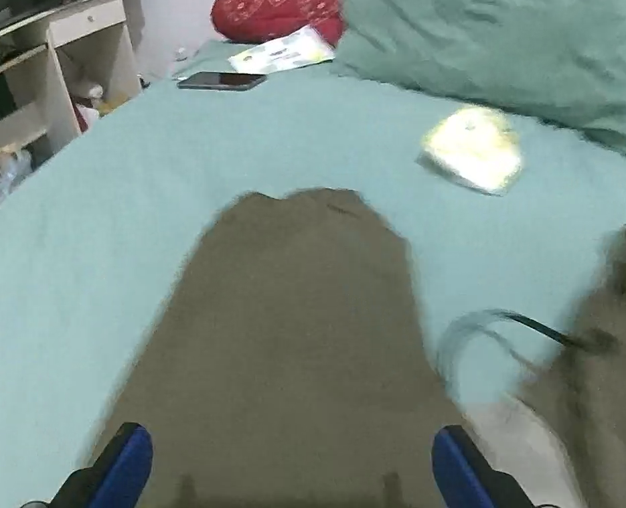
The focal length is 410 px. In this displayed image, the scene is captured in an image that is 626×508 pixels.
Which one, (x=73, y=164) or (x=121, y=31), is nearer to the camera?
(x=73, y=164)

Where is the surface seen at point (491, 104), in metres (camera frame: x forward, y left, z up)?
(0.576, -0.277, 0.242)

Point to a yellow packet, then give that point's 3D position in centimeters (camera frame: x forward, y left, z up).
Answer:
[473, 149], at (42.7, -17.8, 12.1)

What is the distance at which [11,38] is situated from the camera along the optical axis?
892 millimetres

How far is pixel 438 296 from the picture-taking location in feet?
0.985

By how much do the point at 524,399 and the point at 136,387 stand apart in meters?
0.236

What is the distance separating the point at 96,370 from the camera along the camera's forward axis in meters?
0.259

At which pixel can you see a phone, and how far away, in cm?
(222, 80), 73.9 cm

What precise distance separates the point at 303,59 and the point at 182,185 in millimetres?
459

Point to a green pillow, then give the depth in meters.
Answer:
(503,32), 0.525 meters

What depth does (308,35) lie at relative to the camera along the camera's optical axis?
0.782 metres

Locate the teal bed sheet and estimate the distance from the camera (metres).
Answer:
(28,253), 0.377 metres

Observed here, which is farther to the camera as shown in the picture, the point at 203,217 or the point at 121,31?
the point at 121,31

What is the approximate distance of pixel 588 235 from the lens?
0.355 meters

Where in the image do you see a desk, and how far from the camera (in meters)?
[15,52], 0.922 meters

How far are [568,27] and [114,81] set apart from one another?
54.15 inches

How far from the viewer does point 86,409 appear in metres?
0.235

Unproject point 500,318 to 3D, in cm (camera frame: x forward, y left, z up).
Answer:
(28.1, -13.9, -4.3)

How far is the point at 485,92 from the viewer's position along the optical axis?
1.835 feet

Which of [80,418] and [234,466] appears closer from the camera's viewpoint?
[234,466]

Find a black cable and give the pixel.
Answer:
[544,329]

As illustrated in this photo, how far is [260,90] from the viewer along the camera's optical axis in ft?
2.268

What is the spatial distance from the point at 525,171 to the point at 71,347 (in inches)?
20.15
